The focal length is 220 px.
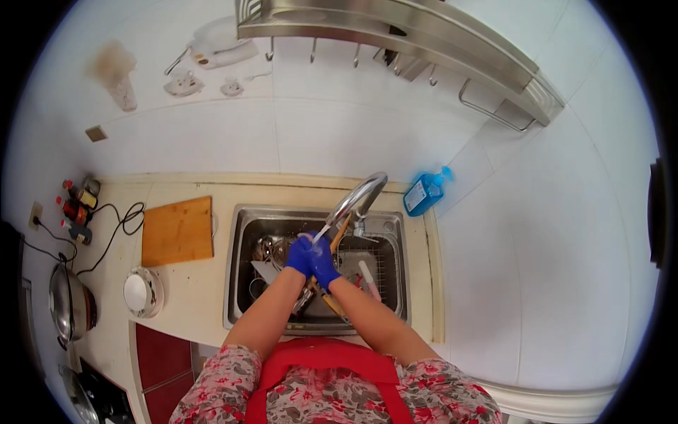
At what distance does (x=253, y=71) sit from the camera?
36.5 centimetres

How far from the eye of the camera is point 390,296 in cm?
73.2

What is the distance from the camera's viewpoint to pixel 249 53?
12.49 inches

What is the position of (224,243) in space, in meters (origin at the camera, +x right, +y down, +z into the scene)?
(-0.364, 0.097, 0.664)

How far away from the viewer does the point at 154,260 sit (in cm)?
57.9

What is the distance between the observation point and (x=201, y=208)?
0.683 metres

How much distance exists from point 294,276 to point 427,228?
556 millimetres

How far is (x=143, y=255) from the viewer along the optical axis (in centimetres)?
57.2

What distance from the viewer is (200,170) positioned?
0.699 m

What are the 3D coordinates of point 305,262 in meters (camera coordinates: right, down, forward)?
(-0.062, 0.107, 0.476)

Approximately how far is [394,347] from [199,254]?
0.640 m

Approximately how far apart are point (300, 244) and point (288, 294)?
12.8 cm

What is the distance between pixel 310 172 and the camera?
29.63 inches

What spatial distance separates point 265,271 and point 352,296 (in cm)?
45.1

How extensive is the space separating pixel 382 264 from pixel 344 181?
34.6 centimetres

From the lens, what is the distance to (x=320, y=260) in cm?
48.1

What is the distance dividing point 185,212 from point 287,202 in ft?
1.269

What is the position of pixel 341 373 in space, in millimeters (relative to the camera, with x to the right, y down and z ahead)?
(12, 216, 237)
